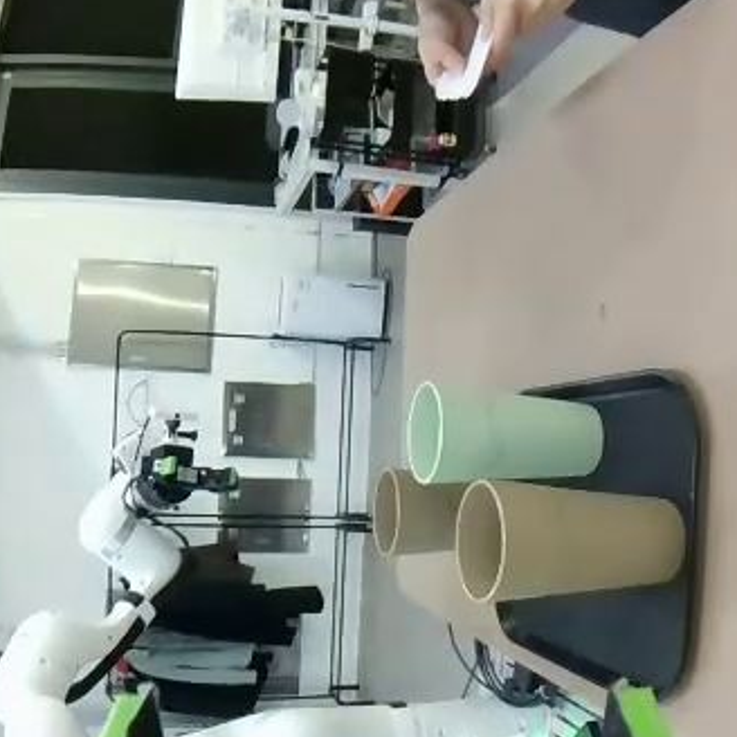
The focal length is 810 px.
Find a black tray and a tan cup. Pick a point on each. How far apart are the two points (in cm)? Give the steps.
Black tray: at (632, 634), depth ≈ 62.9 cm
Tan cup: at (526, 540), depth ≈ 52.3 cm
Difference in the image plane ≈ 14.8 cm
Depth difference = 62.9 - 52.3 = 10.6 cm
Distance = √(difference in the image plane² + depth difference²) = √(14.8² + 10.6²) = 18.2 cm
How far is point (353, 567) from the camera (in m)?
4.768
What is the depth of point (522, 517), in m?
0.526
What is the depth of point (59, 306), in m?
4.417
